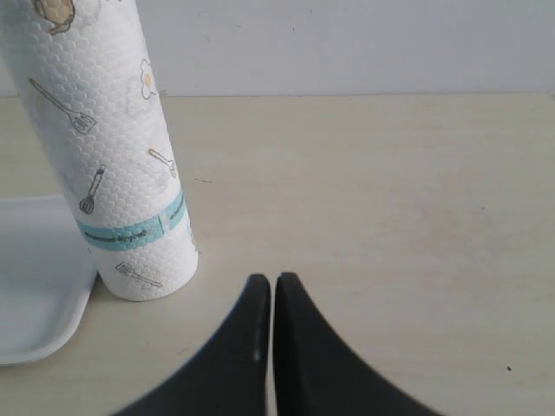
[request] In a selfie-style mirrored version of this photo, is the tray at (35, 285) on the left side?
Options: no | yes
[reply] no
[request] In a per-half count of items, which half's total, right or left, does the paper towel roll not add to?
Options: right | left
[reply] right
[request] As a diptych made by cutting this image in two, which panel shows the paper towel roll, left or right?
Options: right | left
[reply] left
